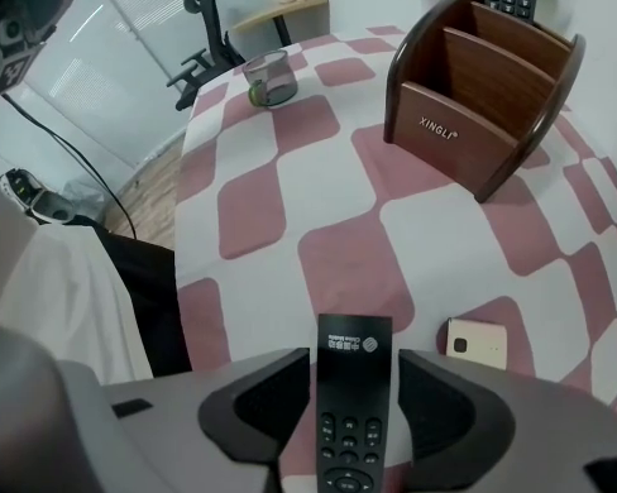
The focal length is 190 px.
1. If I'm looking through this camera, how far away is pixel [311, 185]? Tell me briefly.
The camera is 15.7 centimetres from pixel [311, 185].
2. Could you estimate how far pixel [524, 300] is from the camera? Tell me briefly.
Close to 7.9 centimetres.
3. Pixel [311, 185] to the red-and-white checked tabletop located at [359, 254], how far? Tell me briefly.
Around 7.2 centimetres.
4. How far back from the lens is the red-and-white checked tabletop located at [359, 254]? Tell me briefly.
Roughly 12.8 centimetres.
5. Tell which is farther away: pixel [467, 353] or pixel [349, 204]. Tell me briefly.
Pixel [349, 204] is further.
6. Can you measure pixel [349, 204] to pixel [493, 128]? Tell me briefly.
Just about 11.0 centimetres.
